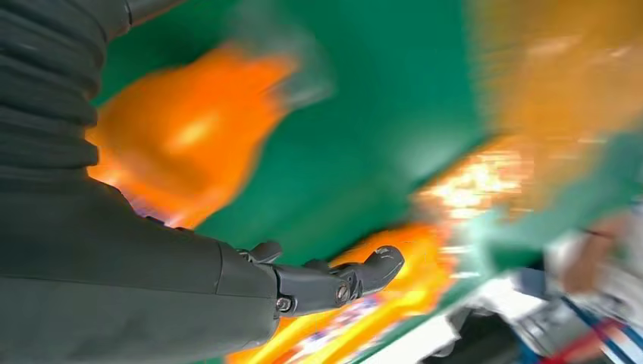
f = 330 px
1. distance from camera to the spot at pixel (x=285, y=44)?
0.198 m
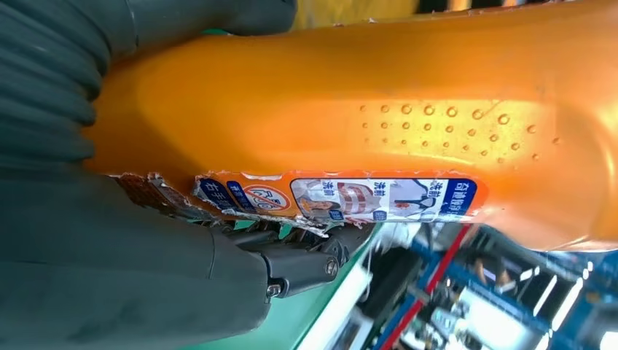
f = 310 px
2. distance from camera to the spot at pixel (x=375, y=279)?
0.863 m
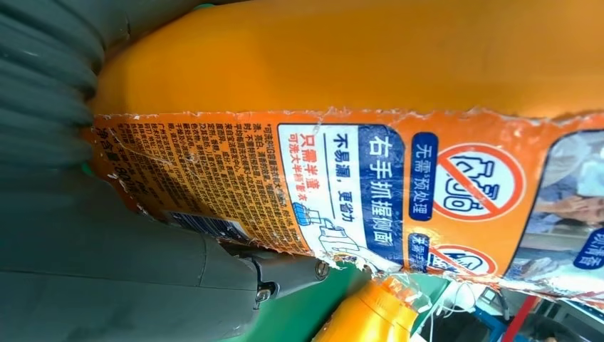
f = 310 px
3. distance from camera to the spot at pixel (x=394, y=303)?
0.338 m
